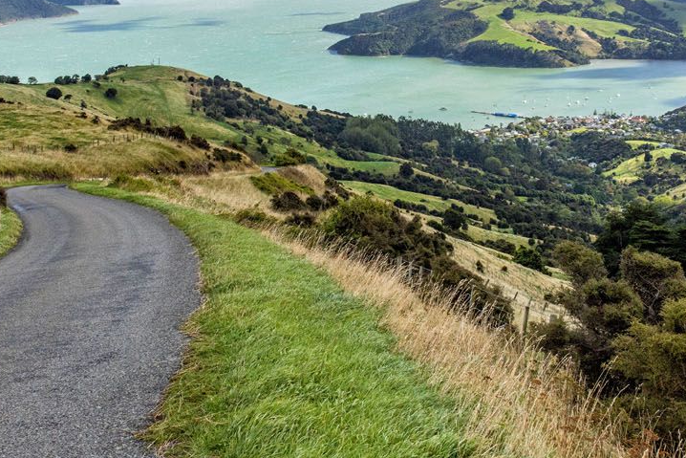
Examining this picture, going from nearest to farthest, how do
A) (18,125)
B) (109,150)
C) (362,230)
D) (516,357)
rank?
1. (516,357)
2. (362,230)
3. (109,150)
4. (18,125)

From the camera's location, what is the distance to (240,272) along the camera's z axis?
13.4 m

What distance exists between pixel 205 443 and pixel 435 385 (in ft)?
9.48

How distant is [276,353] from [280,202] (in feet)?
96.1

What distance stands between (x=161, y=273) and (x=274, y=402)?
9.27m

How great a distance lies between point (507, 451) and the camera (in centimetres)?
603

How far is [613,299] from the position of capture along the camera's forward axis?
3001 cm

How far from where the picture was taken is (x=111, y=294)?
12.9 metres

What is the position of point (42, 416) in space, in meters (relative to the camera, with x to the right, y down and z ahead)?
(-2.81, 1.73, 6.74)

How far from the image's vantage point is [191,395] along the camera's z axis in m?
6.92

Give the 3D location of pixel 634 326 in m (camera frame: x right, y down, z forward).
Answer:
(10.03, 3.29, 23.59)

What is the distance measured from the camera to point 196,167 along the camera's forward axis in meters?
60.5

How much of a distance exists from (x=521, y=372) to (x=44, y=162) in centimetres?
5405

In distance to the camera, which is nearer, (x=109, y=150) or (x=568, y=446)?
(x=568, y=446)

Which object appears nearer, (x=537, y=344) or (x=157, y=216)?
(x=537, y=344)

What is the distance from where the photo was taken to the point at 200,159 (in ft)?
214

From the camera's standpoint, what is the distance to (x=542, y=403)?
8160 millimetres

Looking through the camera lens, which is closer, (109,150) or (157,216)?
(157,216)

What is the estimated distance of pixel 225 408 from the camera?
6385 millimetres

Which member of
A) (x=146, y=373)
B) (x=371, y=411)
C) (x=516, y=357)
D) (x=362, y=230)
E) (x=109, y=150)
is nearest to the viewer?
(x=371, y=411)

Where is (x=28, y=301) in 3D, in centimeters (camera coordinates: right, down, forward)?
(-560, 125, 1262)

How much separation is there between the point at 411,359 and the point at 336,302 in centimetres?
284

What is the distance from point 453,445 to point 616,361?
591 inches
